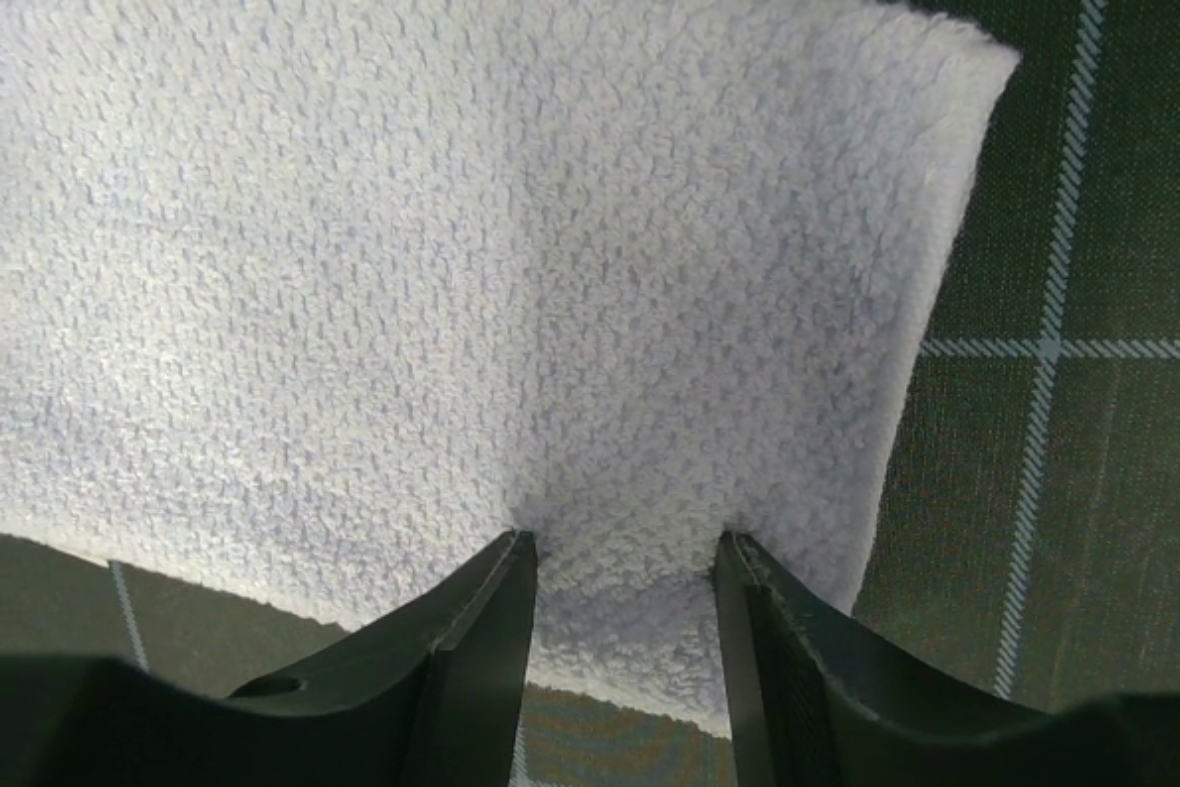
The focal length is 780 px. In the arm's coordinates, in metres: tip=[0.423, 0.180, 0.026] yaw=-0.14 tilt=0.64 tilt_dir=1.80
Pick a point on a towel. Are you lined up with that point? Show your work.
Towel: pixel (393, 272)
Going straight down, the gripper lands at: (623, 552)
Gap right in the picture ≈ -0.044 m
Gap up in the picture ≈ 0.051 m
Picture right, in the arm's axes = (cos(yaw), sin(yaw)) = (cos(-0.14), sin(-0.14)) = (0.990, -0.140)
Picture up, in the arm's axes = (-sin(yaw), cos(yaw)) = (0.140, 0.990)
Move = gap right * picture right + gap up * picture up = -0.044 * (0.990, -0.140) + 0.051 * (0.140, 0.990) = (-0.036, 0.057) m
Target = tip + move = (0.423, 0.180) + (-0.036, 0.057) = (0.387, 0.237) m
Distance to move = sqrt((-0.036)^2 + 0.057^2) = 0.067 m
Lined up (within 0.02 m)? 0.067 >= 0.02, so no
